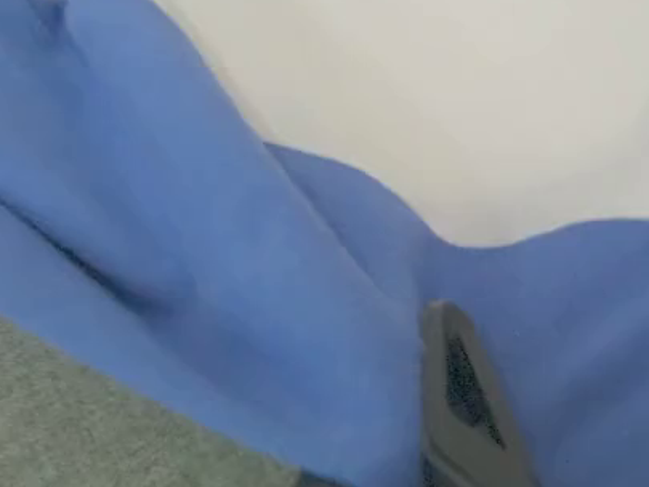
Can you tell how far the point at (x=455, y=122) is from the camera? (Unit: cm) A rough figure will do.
~16cm
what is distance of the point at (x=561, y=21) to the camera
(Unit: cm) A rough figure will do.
~17cm
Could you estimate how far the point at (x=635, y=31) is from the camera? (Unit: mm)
~167mm
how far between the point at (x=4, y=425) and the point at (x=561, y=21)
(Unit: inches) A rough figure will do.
~5in
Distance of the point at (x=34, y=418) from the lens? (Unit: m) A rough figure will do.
~0.15m
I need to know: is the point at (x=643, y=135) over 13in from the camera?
nope
